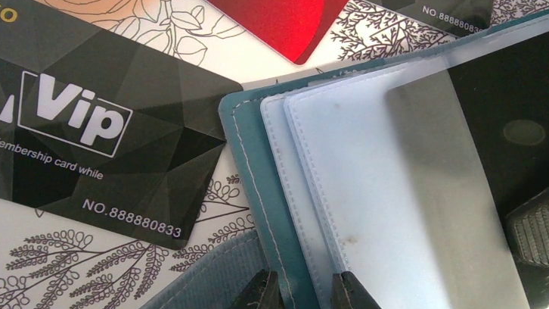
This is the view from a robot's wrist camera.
Picture-wise, is the red card at pixel [288, 17] up or down from the black VIP card at pixel [99, 154]?

Up

The black VIP card at pixel [99, 154] stays where it is. Does the red card at pixel [288, 17] need to be moved left or right to reach it?

Left

